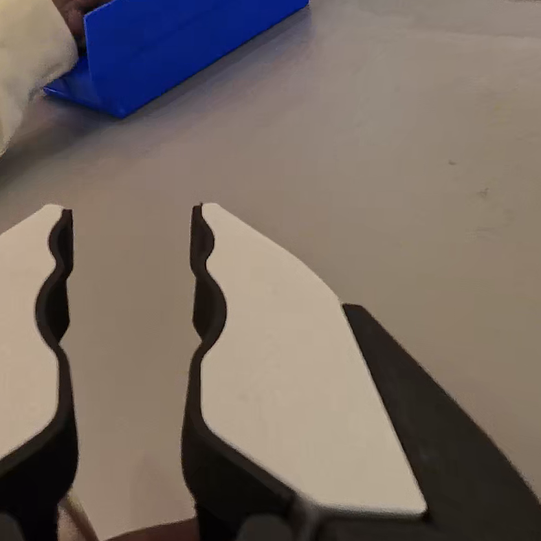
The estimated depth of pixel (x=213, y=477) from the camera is 7.3 cm.
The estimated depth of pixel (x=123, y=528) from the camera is 19.5 cm.
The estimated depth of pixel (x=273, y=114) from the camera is 42.1 cm.
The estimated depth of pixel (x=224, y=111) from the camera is 44.3 cm.
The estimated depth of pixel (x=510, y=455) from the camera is 20.3 cm.
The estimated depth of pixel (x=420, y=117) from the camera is 37.4 cm.
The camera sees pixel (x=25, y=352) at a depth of 7.6 cm.
